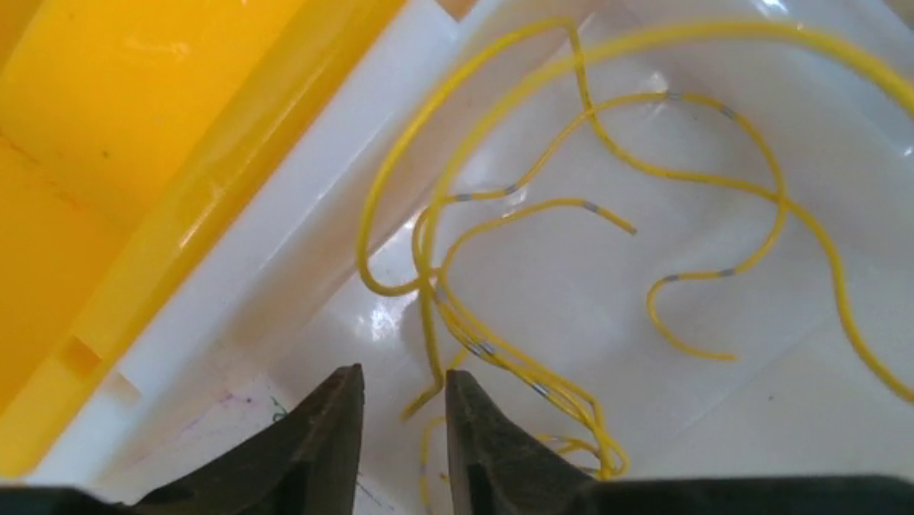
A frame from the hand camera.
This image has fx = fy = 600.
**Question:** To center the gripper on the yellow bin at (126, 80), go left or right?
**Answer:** Easy: left.

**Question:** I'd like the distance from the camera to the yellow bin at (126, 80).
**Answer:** Approximately 17.1 cm.

